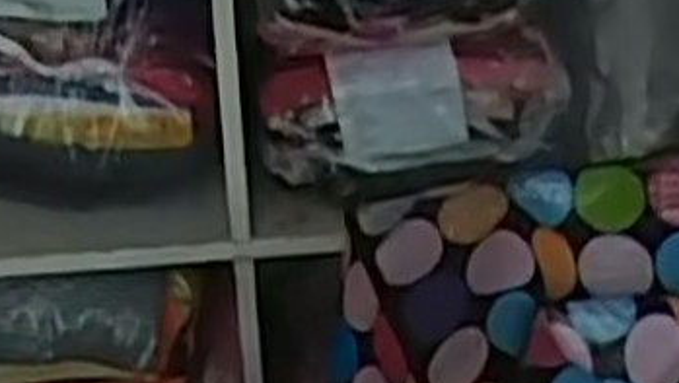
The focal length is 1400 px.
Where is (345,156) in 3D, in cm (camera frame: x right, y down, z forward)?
(0.5, -3.1, 121.6)

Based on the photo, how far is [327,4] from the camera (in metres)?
1.188

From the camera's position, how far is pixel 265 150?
1224 millimetres

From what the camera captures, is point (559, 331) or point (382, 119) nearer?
point (559, 331)

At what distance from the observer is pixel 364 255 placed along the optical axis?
3.483ft

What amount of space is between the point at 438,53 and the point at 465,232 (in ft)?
0.716

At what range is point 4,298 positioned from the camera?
3.968 ft

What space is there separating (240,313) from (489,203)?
330mm

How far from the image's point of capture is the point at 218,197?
1.213 m

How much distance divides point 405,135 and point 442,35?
0.308ft

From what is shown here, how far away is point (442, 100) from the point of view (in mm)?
1187

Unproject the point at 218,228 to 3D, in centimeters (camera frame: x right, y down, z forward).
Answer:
(-10.4, 3.2, 121.2)

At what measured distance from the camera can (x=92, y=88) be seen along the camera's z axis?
1175mm

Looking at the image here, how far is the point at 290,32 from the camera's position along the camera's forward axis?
3.933ft

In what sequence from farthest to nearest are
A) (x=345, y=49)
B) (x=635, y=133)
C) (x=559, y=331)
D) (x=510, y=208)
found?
(x=635, y=133), (x=345, y=49), (x=510, y=208), (x=559, y=331)

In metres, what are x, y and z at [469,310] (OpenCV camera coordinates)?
(0.091, 0.083, 0.979)

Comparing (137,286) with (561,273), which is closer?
(561,273)

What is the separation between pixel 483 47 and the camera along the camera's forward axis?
1.188 m

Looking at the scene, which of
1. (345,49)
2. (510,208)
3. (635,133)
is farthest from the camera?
(635,133)

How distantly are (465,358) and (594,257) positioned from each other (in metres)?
0.147

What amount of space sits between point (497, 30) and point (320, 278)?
0.903ft

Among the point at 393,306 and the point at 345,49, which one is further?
the point at 345,49

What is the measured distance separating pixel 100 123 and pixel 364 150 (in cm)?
22.7
